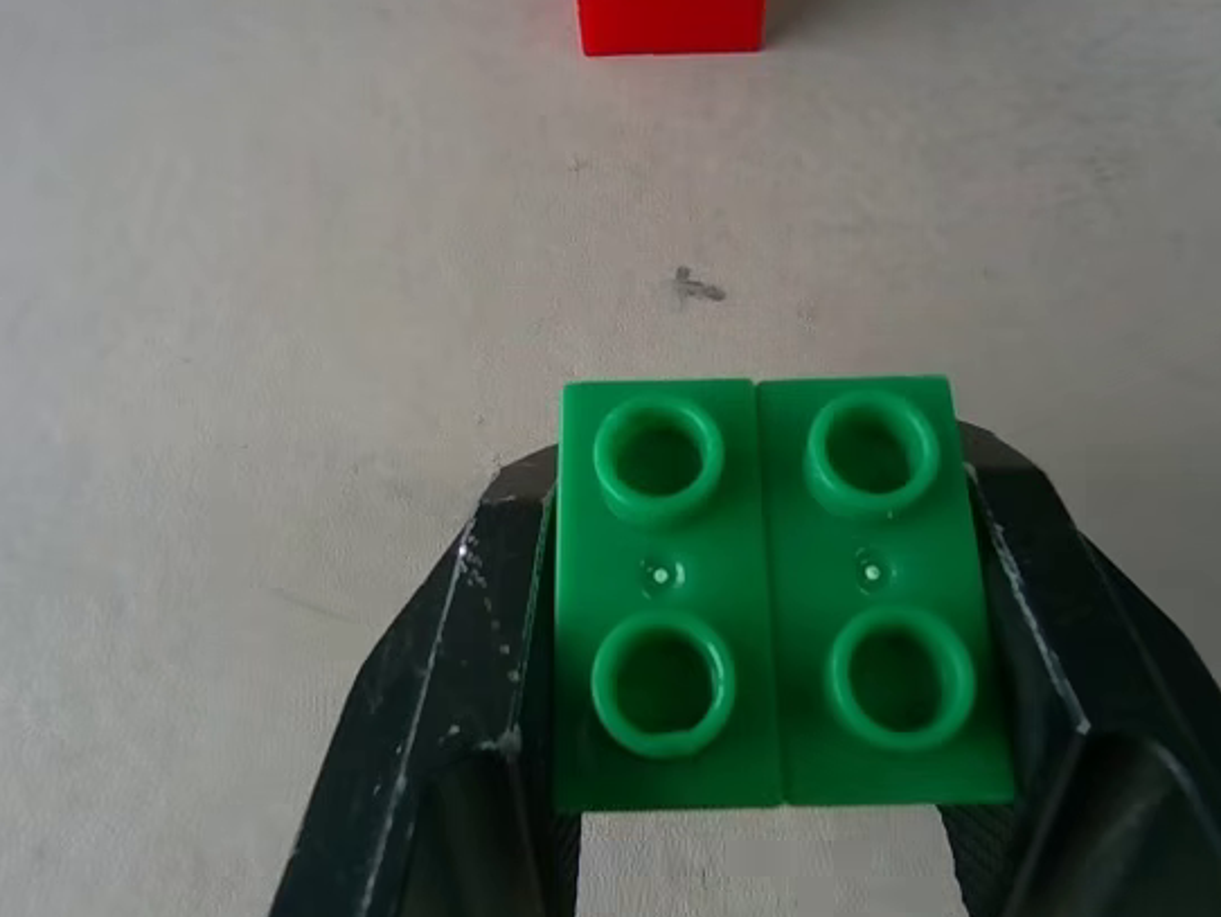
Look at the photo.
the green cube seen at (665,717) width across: 1.6 centimeters
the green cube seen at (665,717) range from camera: 6.6 centimeters
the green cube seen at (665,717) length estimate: 3.2 centimeters
